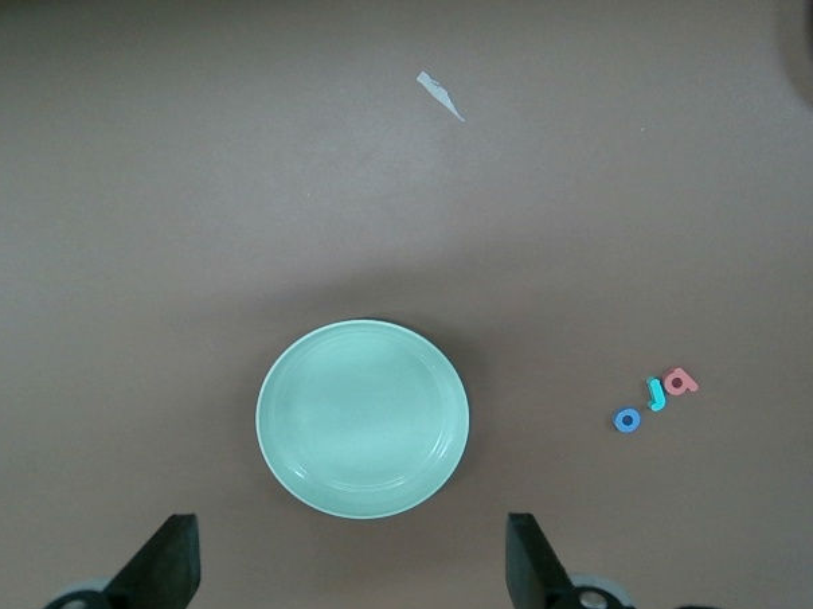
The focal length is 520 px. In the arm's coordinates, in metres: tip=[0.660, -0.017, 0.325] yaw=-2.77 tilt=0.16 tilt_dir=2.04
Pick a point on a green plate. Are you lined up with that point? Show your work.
Green plate: pixel (362, 418)
Spot straight below the gripper: (370, 308)
Gap right in the image: about -0.011 m
Gap up in the image: about -0.107 m
Image right, in the arm's axes = (cos(yaw), sin(yaw)) = (cos(-2.77), sin(-2.77)) = (-0.932, -0.363)
Image up, in the arm's axes = (-sin(yaw), cos(yaw)) = (0.363, -0.932)
Move = gap right * image right + gap up * image up = -0.011 * (-0.932, -0.363) + (-0.107) * (0.363, -0.932) = (-0.029, 0.104) m
Goal = tip + move = (0.660, -0.017) + (-0.029, 0.104) = (0.631, 0.087) m
Distance to move = sqrt((-0.029)^2 + 0.104^2) = 0.108 m
Lined up (within 0.02 m)? 0.108 >= 0.02, so no
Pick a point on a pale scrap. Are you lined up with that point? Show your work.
Pale scrap: pixel (442, 94)
Spot straight below the gripper: (370, 308)
Gap right in the image: about 0.068 m
Gap up in the image: about 0.188 m
Image right, in the arm's axes = (cos(yaw), sin(yaw)) = (cos(-2.77), sin(-2.77)) = (-0.932, -0.363)
Image up, in the arm's axes = (-sin(yaw), cos(yaw)) = (0.363, -0.932)
Move = gap right * image right + gap up * image up = 0.068 * (-0.932, -0.363) + 0.188 * (0.363, -0.932) = (0.005, -0.200) m
Goal = tip + move = (0.660, -0.017) + (0.005, -0.200) = (0.665, -0.217) m
Distance to move = sqrt(0.005^2 + (-0.200)^2) = 0.200 m
Lined up (within 0.02 m)? 0.200 >= 0.02, so no
